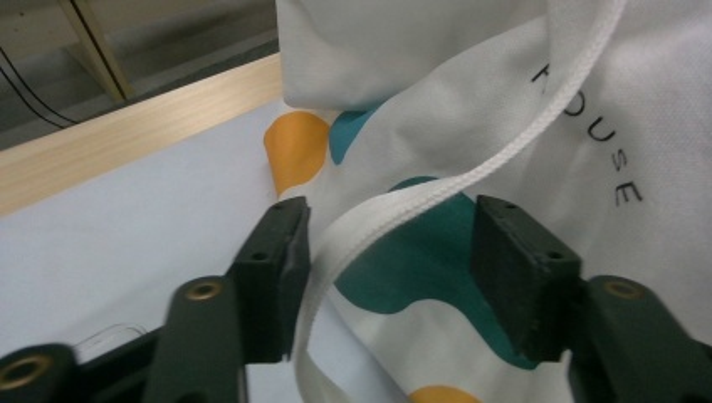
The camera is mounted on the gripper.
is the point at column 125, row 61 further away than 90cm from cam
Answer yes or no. Yes
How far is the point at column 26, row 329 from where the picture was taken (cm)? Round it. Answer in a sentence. From where the picture was taken, the point at column 26, row 329 is about 21cm away.
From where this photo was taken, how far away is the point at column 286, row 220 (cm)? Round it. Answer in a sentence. Seen from the camera, the point at column 286, row 220 lies at a depth of 9cm.
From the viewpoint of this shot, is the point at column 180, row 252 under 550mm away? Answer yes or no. Yes
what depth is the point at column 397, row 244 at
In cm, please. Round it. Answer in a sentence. From where the picture was taken, the point at column 397, row 244 is about 18cm away.
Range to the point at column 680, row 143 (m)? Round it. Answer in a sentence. The depth of the point at column 680, row 143 is 0.10m.
